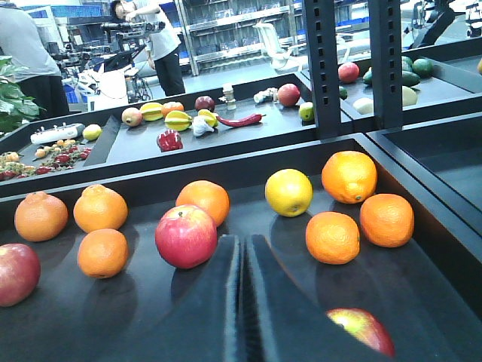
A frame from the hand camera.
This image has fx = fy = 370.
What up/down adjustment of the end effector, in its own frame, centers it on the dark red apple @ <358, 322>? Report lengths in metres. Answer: In the end effector frame, the vertical misalignment between the approach axis and the dark red apple @ <358, 322> is 0.178 m down.
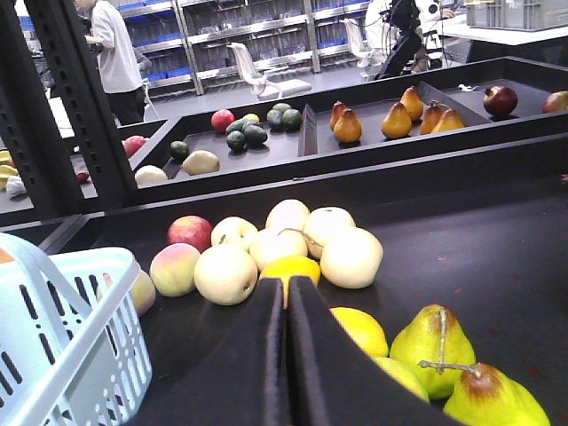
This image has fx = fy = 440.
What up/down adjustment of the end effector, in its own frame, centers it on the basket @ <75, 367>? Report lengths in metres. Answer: In the end effector frame, the vertical misalignment between the approach axis and the basket @ <75, 367> is 0.165 m down.
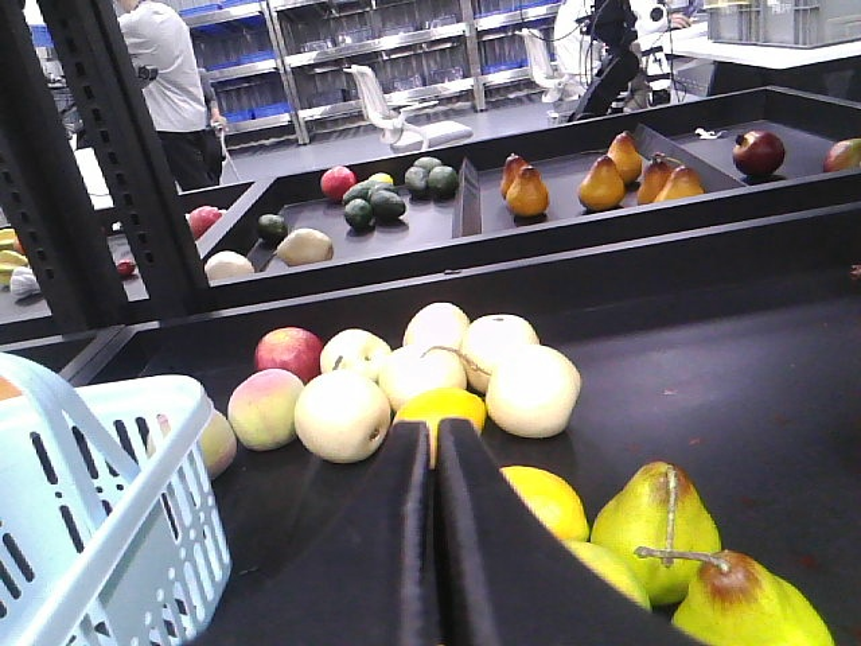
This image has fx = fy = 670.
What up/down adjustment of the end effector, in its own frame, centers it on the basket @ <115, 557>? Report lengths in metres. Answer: In the end effector frame, the vertical misalignment between the approach axis and the basket @ <115, 557> is 0.165 m down.
